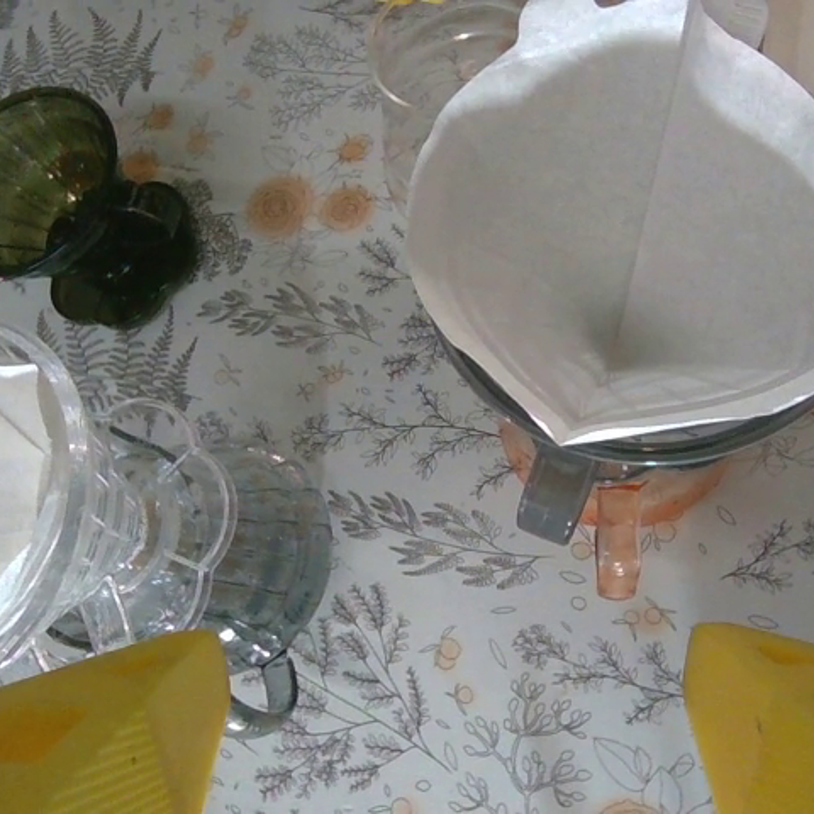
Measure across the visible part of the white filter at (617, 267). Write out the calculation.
Actual size: about 8.7 cm
Edge pixels: (501, 389), (795, 82)
Size in the image = sqrt((795 - 501)^2 + (389 - 82)^2) = 425 px
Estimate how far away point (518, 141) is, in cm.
16.7
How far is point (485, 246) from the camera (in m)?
0.169
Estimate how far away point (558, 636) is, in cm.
28.9
